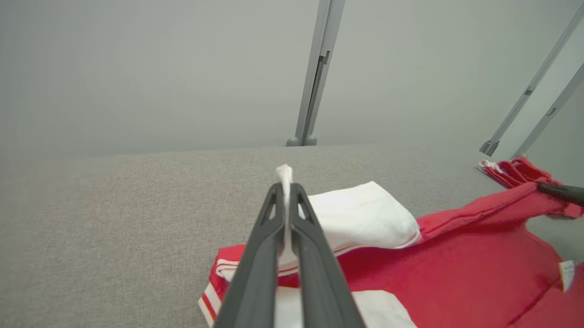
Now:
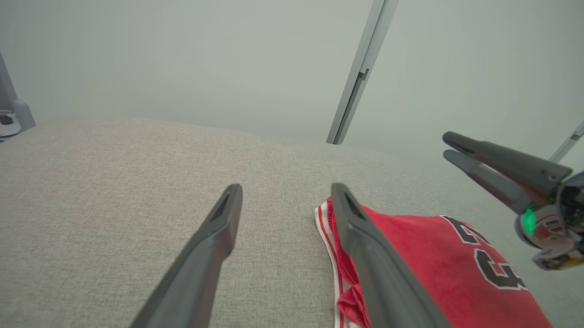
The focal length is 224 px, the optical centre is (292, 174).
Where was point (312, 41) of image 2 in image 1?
[261, 27]
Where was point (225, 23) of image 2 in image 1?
[148, 16]
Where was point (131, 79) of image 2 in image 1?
[43, 104]
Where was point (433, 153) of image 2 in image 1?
[402, 129]
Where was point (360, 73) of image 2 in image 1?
[321, 56]
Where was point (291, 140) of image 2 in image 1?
[259, 156]
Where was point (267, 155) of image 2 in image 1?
[234, 187]
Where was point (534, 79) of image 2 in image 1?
[490, 42]
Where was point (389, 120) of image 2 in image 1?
[356, 103]
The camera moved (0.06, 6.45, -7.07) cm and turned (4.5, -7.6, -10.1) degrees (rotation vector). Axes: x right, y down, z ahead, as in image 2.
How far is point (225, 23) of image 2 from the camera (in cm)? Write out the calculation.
In image 1: (148, 16)
Lens distortion: too large to triangulate
Estimated depth ≈ 57.9 cm
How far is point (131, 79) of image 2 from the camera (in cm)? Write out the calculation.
In image 1: (43, 104)
Lens distortion: too large to triangulate
Estimated depth ≈ 63.0 cm
